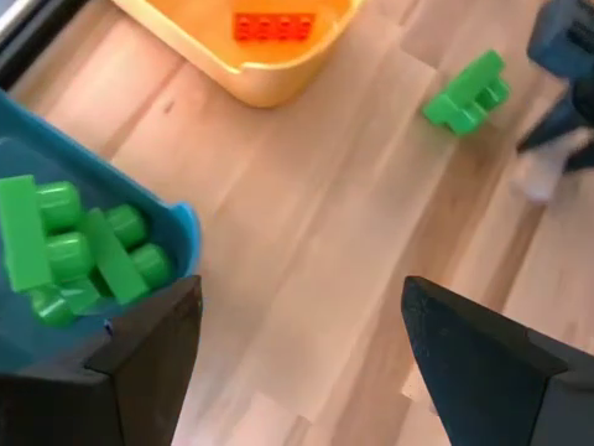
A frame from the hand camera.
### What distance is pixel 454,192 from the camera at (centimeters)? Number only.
33

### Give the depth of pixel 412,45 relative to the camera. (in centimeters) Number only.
35

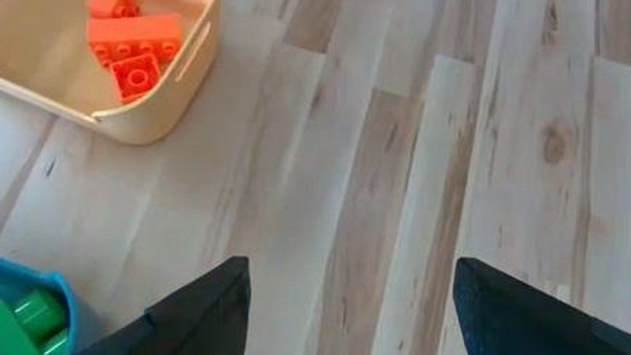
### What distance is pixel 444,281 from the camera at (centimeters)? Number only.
33

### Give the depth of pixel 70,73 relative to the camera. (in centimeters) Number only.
36

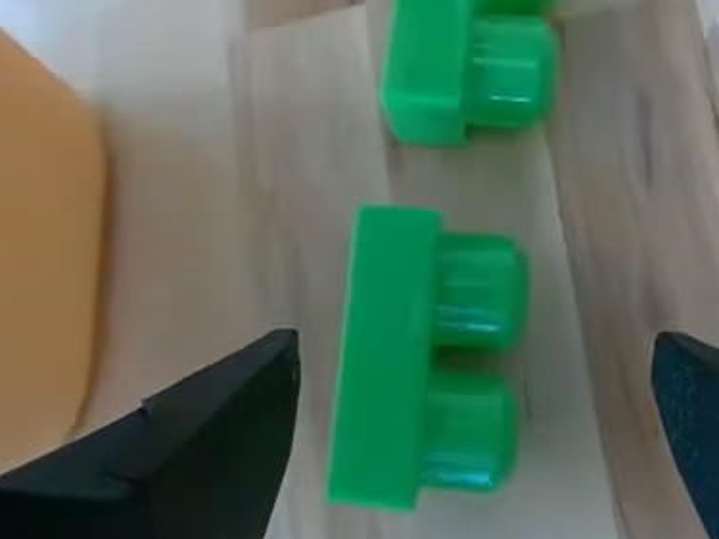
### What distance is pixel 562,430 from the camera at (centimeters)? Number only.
15

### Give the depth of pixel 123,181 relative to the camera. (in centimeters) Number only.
20

